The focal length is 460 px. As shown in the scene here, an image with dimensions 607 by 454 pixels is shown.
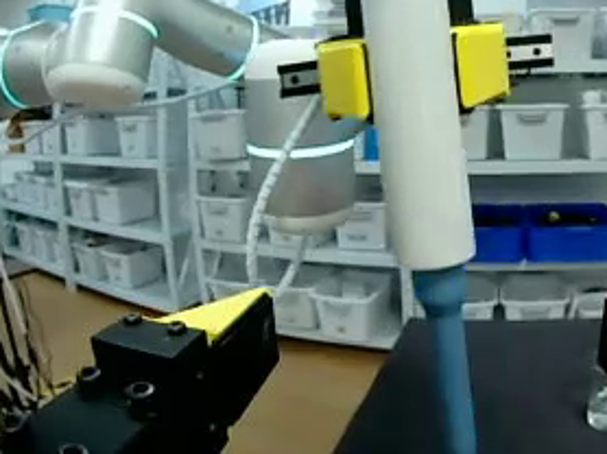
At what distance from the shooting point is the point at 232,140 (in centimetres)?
220.1

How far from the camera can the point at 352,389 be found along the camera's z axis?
1.927 metres

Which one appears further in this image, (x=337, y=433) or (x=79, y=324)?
(x=79, y=324)

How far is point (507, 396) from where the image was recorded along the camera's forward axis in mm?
516

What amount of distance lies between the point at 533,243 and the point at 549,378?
50.85 inches

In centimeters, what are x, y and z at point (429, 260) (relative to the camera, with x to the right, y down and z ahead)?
(3.3, 0.9, 12.1)

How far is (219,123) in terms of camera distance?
7.206 ft

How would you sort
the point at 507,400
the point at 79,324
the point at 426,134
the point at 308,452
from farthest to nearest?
1. the point at 79,324
2. the point at 308,452
3. the point at 507,400
4. the point at 426,134

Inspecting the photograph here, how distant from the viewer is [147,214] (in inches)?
120.64

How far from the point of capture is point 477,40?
4.76 inches

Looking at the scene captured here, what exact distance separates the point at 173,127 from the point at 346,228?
1.211 metres

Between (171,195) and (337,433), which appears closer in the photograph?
(337,433)

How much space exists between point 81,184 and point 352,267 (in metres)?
1.919

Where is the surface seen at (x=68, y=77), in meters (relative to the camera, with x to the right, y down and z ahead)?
(-0.287, -0.151, 0.474)

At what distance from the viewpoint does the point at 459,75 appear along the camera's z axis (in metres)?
0.116

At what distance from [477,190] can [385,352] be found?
0.983 metres

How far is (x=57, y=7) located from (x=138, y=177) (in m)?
1.408

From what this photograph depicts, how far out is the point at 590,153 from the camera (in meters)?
1.578

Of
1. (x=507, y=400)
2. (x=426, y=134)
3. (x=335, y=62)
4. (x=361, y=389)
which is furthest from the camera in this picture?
(x=361, y=389)

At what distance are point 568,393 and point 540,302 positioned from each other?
1.600 meters

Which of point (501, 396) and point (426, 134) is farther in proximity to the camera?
point (501, 396)

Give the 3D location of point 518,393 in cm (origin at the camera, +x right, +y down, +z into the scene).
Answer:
(25.2, 22.4, 51.4)

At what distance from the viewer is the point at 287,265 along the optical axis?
2.602 meters
